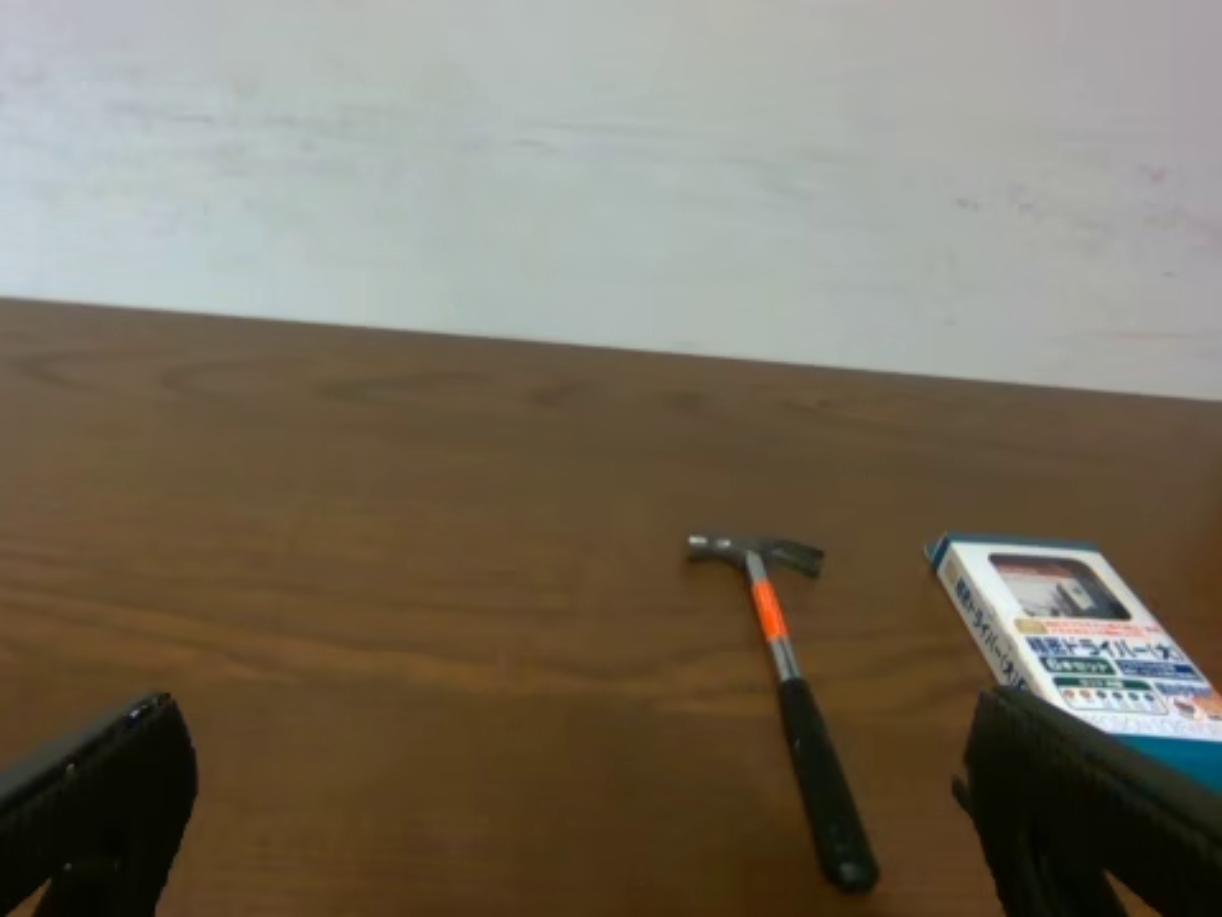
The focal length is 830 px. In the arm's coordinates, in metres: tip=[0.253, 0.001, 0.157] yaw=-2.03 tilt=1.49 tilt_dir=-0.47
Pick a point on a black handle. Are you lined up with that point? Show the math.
Black handle: at (851, 869)
Spot straight below the gripper: below the image
Gap right in the image ≈ 0.102 m
Gap up in the image ≈ 0.099 m
Image right, in the arm's axes = (cos(yaw), sin(yaw)) = (cos(-2.03), sin(-2.03)) = (-0.443, -0.896)
Image up, in the arm's axes = (-sin(yaw), cos(yaw)) = (0.896, -0.443)
Move = gap right × image right + gap up × image up = 0.102 × (-0.443, -0.896) + 0.099 × (0.896, -0.443) = (0.044, -0.135) m
New position = tip + move = (0.253, 0.001) + (0.044, -0.135) = (0.297, -0.134) m
Length of the move = √(0.044² + (-0.135)²) = 0.142 m
Lined up (within 0.02 m)? 0.142 ≥ 0.02, so no
